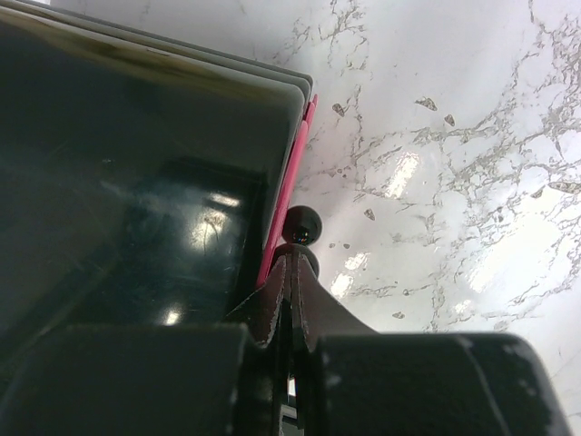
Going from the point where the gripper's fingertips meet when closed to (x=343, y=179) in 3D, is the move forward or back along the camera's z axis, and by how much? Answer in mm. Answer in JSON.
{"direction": "forward", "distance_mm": 127}

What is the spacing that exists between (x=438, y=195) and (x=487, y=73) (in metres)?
0.091

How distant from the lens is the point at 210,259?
14.4cm

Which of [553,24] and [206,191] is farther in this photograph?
[553,24]

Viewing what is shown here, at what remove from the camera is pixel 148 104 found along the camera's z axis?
0.145m

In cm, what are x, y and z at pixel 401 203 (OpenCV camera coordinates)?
(8.3, -1.3, 28.0)

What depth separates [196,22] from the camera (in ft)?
0.786

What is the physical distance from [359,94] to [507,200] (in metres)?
0.142

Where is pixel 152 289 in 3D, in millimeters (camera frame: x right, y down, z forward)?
(-58, 28, 144)

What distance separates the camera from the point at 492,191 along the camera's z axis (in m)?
0.271

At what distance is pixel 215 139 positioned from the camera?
145 millimetres

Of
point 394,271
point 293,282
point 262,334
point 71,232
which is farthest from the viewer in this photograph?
point 394,271

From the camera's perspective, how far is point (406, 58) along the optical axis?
0.240 meters

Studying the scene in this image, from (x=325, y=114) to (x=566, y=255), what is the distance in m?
0.228

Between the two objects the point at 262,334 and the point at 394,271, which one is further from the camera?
the point at 394,271

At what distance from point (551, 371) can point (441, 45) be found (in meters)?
0.315

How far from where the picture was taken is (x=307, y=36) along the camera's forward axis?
0.238m

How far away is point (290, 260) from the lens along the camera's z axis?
0.141 m

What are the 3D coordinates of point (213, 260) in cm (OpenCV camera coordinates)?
(-3.3, 1.7, 14.4)

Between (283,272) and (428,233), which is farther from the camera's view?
(428,233)

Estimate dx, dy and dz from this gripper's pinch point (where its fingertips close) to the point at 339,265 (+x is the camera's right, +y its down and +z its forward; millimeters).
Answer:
(40, 21, 157)

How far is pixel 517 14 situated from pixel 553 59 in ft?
0.127

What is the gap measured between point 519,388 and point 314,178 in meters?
0.251

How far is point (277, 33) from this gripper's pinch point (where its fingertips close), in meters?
0.170

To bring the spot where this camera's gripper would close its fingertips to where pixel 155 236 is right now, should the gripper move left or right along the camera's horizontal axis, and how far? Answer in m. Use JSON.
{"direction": "left", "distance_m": 0.055}

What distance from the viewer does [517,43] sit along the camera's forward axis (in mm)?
231

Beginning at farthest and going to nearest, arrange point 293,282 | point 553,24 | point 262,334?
point 553,24
point 293,282
point 262,334
